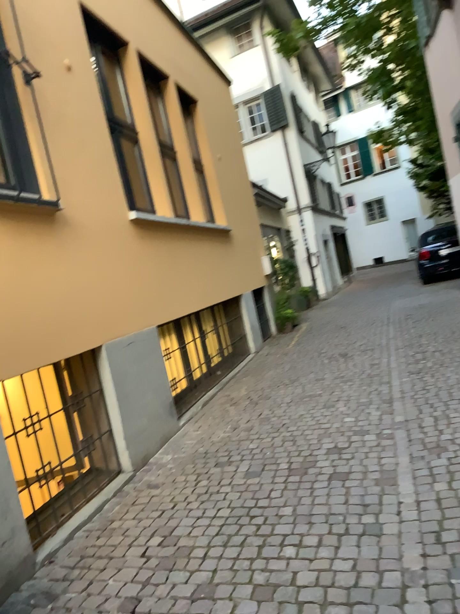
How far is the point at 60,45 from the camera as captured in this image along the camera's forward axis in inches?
167

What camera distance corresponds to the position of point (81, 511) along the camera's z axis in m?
3.33

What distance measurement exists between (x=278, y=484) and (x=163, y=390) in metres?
1.88

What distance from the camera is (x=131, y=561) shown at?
8.79ft

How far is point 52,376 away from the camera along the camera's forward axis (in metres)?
3.68

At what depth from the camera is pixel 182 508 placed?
318 centimetres

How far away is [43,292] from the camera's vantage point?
3.37m

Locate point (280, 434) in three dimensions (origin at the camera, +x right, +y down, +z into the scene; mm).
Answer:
(420, 1090, 4180)

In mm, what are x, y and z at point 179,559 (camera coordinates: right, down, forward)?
(-250, 1312, 2604)

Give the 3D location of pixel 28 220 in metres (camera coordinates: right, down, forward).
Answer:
(-1.32, -0.52, 3.38)

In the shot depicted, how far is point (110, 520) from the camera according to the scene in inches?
126

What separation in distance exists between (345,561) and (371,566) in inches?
4.8

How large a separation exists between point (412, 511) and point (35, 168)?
320cm

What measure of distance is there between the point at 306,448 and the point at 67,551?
1747 mm

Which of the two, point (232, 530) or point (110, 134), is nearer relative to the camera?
point (232, 530)

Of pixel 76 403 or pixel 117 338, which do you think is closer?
pixel 76 403

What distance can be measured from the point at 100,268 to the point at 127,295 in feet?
1.42

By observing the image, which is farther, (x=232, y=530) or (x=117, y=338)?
(x=117, y=338)

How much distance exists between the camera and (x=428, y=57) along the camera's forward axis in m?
2.08

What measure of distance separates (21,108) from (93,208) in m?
0.95

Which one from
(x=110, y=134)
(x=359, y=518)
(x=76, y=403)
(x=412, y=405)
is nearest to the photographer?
(x=359, y=518)

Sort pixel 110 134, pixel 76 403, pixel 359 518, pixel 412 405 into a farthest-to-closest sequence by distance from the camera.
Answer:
pixel 110 134 > pixel 412 405 > pixel 76 403 > pixel 359 518

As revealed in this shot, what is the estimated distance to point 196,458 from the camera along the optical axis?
13.2ft
